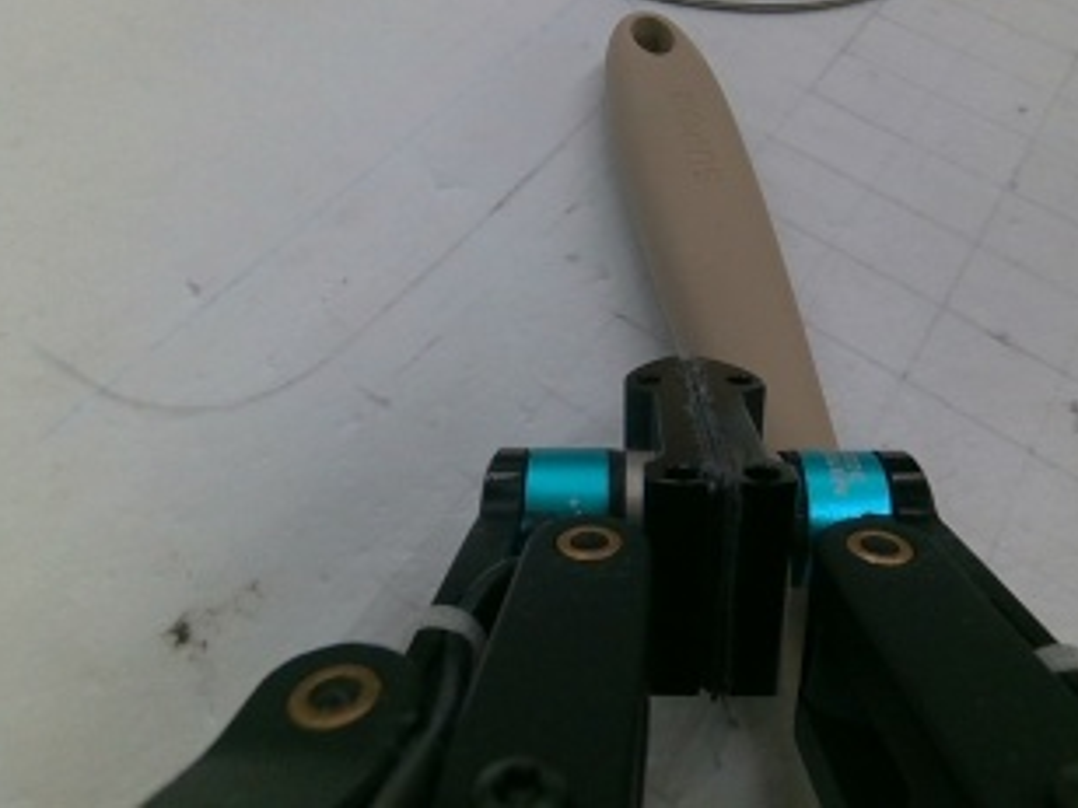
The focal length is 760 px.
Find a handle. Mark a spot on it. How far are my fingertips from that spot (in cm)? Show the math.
Where the fingertips would meet: pixel (677, 438), depth ≈ 11.4 cm
Handle: pixel (694, 162), depth ≈ 12.4 cm
Ahead = object depth - fingertip depth = 12.4 - 11.4 = 1.0 cm
Right of the fingertips ≈ 0.4 cm
Down from the fingertips ≈ -4.4 cm
Distance = √(ahead² + right² + down²) = √(1.0² + 0.4² + (-4.4)²) = 4.5 cm
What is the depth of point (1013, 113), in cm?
17.5
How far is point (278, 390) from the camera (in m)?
0.122
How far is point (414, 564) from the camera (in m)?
0.110
